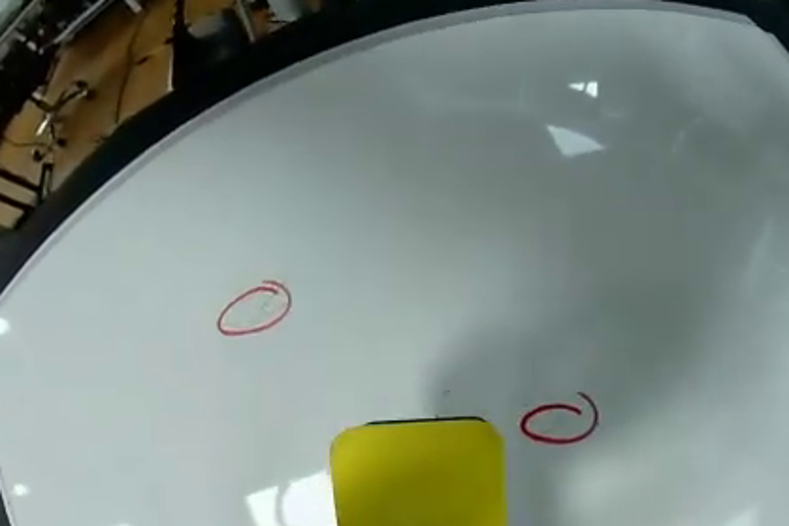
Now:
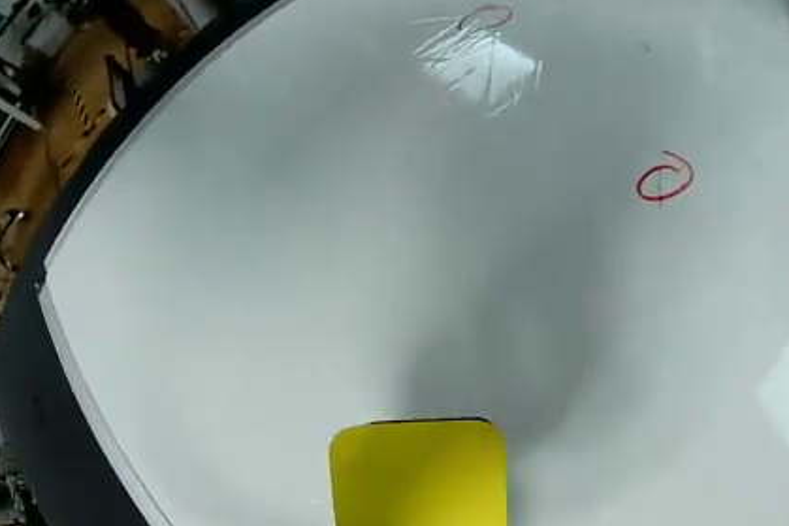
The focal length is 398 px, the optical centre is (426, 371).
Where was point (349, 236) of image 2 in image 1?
[98, 500]
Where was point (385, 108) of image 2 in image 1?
[130, 408]
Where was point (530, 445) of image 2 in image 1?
out of view
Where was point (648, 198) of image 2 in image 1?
out of view
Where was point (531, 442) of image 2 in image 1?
out of view
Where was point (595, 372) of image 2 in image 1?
out of view
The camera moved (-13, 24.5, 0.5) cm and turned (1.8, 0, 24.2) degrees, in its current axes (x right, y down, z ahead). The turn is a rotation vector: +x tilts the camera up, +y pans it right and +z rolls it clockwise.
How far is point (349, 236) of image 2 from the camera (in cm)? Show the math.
Same point in image 1: (98, 500)
Lens distortion: too large to triangulate
Estimated depth ≈ 18.4 cm
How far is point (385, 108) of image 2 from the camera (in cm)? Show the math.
Same point in image 1: (130, 408)
Lens distortion: too large to triangulate
Estimated depth ≈ 18.4 cm
